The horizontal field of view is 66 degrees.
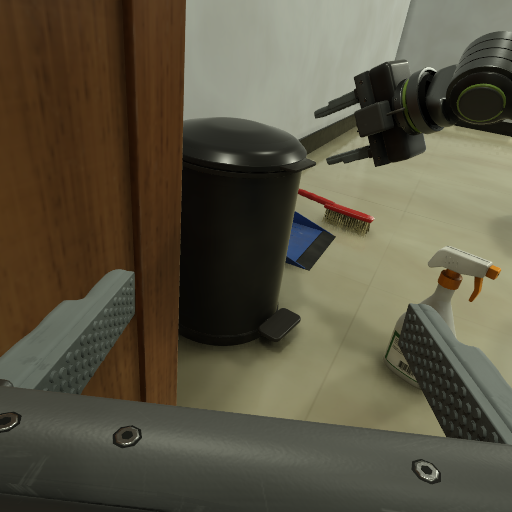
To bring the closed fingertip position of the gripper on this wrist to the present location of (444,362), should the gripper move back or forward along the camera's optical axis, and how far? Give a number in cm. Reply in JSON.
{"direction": "back", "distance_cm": 3.8}

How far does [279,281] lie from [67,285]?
521 mm

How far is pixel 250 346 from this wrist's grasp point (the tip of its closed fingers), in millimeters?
618

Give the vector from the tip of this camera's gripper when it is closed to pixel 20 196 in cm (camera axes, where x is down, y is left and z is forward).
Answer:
(-5.5, 13.7, 5.8)

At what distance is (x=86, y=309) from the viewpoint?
0.413 feet

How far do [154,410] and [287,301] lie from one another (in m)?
0.836

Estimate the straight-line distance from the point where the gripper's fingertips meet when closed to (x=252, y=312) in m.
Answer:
0.576

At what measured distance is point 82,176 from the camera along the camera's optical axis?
0.834 ft

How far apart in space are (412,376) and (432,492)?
28.31 inches

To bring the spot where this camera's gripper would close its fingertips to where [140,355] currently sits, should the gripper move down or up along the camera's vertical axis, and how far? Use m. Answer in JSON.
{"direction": "down", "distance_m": 0.076}

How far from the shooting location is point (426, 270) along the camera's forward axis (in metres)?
1.102

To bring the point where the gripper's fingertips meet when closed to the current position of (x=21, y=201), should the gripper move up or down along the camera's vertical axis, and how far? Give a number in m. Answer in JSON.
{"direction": "up", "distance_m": 0.052}

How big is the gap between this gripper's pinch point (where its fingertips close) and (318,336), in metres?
0.674

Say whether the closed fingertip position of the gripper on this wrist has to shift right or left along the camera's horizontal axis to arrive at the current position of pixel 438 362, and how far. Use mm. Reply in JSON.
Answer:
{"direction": "right", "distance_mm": 54}

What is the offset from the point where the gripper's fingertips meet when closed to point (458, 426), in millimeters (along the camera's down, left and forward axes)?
(27, -53, -50)

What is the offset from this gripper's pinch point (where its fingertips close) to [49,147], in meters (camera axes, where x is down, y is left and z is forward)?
(-0.084, 0.124, 0.064)

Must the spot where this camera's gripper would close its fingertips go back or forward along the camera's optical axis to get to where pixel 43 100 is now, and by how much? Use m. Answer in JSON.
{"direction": "forward", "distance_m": 0.052}

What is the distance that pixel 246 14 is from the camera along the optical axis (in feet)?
3.627

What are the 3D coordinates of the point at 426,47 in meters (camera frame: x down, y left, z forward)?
(-1.688, -1.380, 3.176)

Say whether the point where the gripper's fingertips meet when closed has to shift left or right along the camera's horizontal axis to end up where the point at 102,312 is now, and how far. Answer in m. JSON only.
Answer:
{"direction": "left", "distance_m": 0.056}
